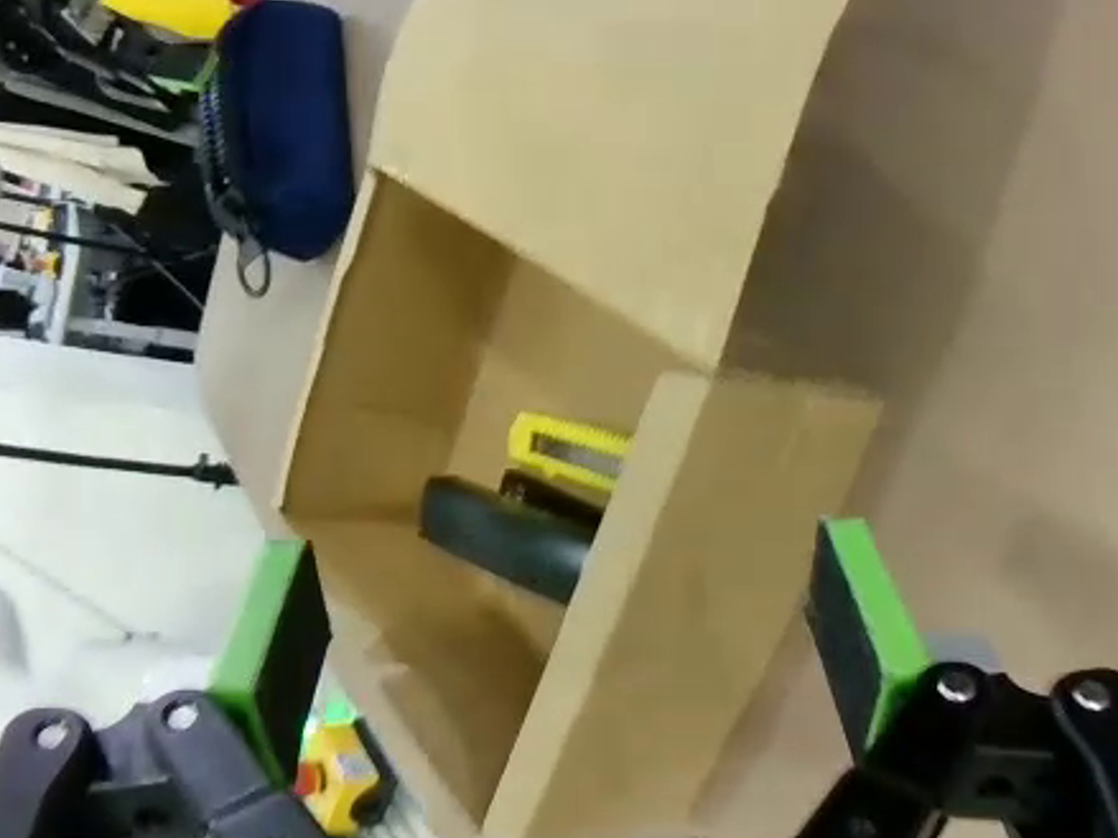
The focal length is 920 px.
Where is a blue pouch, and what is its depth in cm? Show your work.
Position in the image: (276, 126)
Edge pixels: (199, 153), (349, 142)
Size in pixels = √((349 − 199)² + (153 − 142)²) = 150 px
Real size ≈ 10.8 cm
Depth = focal length × real size ÷ size in pixels = 920 × 10.8 ÷ 150 = 66.2 cm
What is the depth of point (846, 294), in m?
0.302
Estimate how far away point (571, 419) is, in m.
0.407
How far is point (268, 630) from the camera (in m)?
0.115
